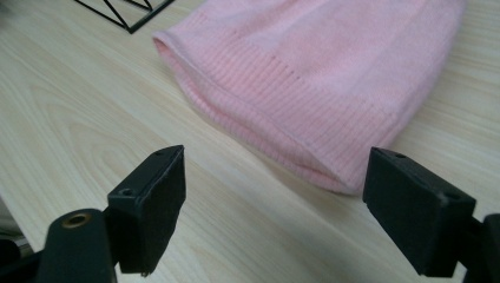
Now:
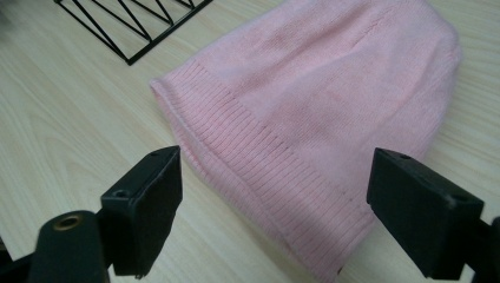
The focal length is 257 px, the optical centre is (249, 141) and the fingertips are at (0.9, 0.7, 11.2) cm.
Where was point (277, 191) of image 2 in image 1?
[293, 114]
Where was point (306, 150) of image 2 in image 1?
[317, 79]
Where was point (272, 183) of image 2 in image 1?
[287, 108]
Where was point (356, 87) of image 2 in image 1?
[364, 13]
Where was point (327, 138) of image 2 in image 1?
[338, 66]
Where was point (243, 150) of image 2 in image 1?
[253, 83]
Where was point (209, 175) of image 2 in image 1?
[218, 113]
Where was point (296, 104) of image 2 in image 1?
[304, 33]
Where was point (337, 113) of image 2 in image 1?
[347, 40]
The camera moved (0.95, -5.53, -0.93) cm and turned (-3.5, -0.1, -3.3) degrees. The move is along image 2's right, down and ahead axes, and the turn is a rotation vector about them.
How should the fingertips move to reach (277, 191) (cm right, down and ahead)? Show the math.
Same point in image 1: (293, 114)
Lens distortion: small
With the camera's turn undone = (293, 114) rotated by (3.5, 0.1, 3.3) degrees = (296, 101)
Shift in y = 101 - 191 = -90 px
Pixels from centre = 101 - 141 = -40 px
Depth = (focal length · move down - pixels from centre · move ahead) / shift = (257 · (-5.53) - (-40) · (-0.93)) / (-90) = (-1421.21 - 37.2) / (-90) = -1458.41 / (-90) = 16.2 cm
Right of the camera = (x - centre x) · depth / focal length = (277 - 249) · 16.2 / 257 = 1.8 cm
Down from the camera = (y - centre y) · depth / focal length = (191 - 141) · 16.2 / 257 = 3.2 cm
From the fingertips = (right, down, depth) - fingertips = (1.8, 3.2, 16.2) - (0.9, 0.7, 11.2) = (0.9, 2.5, 5.0) cm
Would closing now pinch that exact spot? no
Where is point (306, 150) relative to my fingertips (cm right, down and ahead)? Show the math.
Same point in image 1: (317, 79)
Lens distortion: small
With the camera's turn undone = (317, 79) rotated by (3.5, 0.1, 3.3) degrees = (323, 66)
Shift in y = 66 - 150 = -84 px
Pixels from centre = 66 - 141 = -75 px
Depth = (focal length · move down - pixels from centre · move ahead) / shift = (257 · (-5.53) - (-75) · (-0.93)) / (-84) = (-1421.21 - 69.75) / (-84) = -1490.96 / (-84) = 17.7 cm
Right of the camera = (x - centre x) · depth / focal length = (306 - 249) · 17.7 / 257 = 3.9 cm
Down from the camera = (y - centre y) · depth / focal length = (150 - 141) · 17.7 / 257 = 0.6 cm
From the fingertips = (right, down, depth) - fingertips = (3.9, 0.6, 17.7) - (0.9, 0.7, 11.2) = (3.0, -0.1, 6.5) cm
Would closing now pinch that exact spot? no
